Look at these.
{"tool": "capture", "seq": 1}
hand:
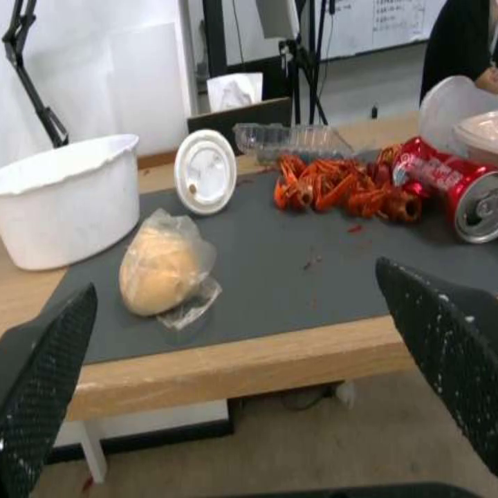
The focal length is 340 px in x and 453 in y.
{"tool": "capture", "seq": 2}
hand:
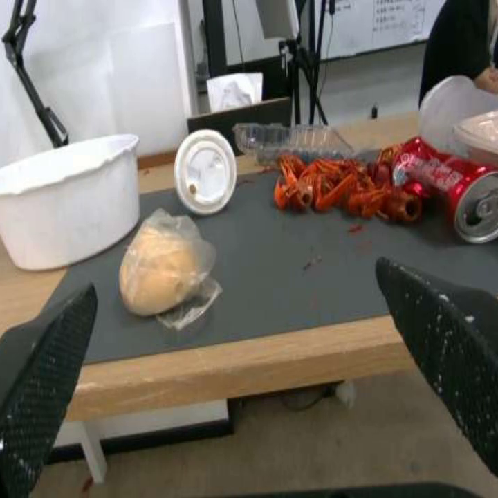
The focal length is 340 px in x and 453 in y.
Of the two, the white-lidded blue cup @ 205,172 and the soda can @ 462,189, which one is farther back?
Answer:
the white-lidded blue cup
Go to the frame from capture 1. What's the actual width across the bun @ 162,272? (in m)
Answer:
roughly 0.066 meters
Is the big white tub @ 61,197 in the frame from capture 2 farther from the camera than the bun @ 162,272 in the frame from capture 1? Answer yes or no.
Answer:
yes
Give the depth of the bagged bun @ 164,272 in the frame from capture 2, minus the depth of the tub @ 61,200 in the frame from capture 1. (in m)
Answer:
-0.097 meters
